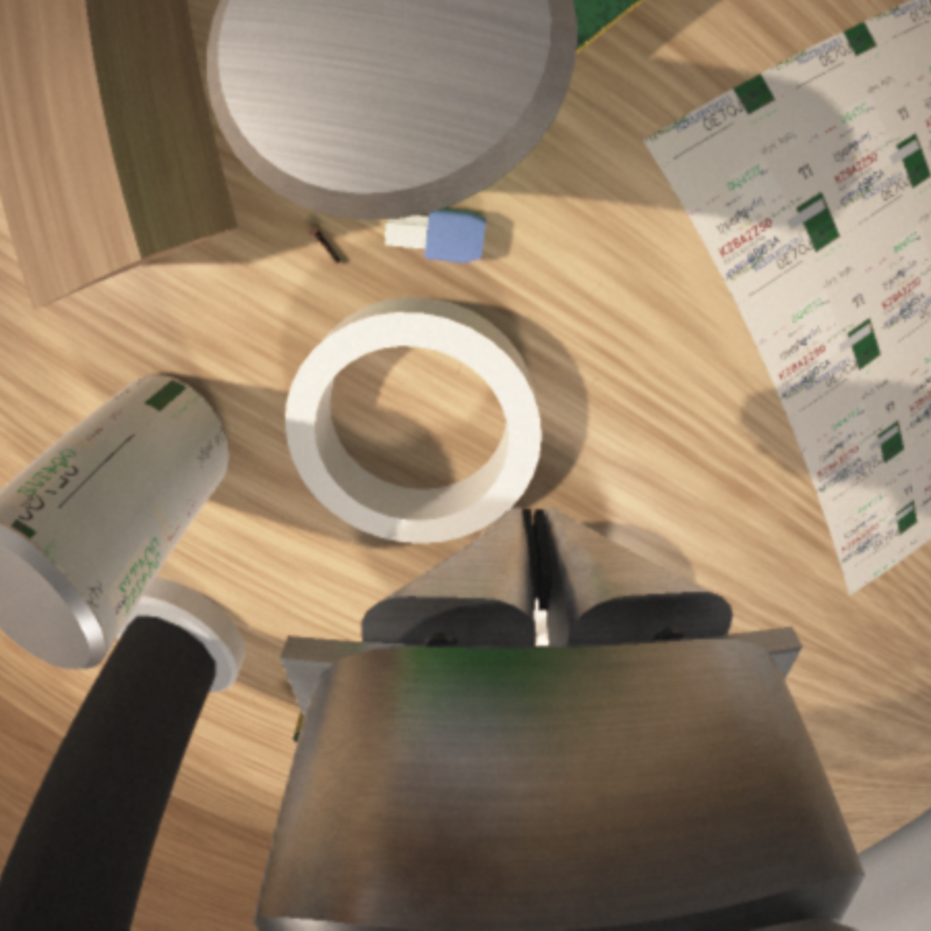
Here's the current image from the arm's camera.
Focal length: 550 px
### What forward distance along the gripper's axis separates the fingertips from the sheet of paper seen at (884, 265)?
The sheet of paper seen at (884, 265) is 4.1 inches ahead.

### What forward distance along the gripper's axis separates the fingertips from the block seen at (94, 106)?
The block seen at (94, 106) is 1.3 inches ahead.

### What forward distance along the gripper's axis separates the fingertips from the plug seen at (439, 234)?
The plug seen at (439, 234) is 3.5 inches ahead.

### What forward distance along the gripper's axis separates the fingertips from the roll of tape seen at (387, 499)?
The roll of tape seen at (387, 499) is 3.6 inches ahead.

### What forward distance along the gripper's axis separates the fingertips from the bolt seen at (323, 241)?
The bolt seen at (323, 241) is 3.9 inches ahead.

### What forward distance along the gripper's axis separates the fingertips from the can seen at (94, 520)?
The can seen at (94, 520) is 0.3 inches ahead.

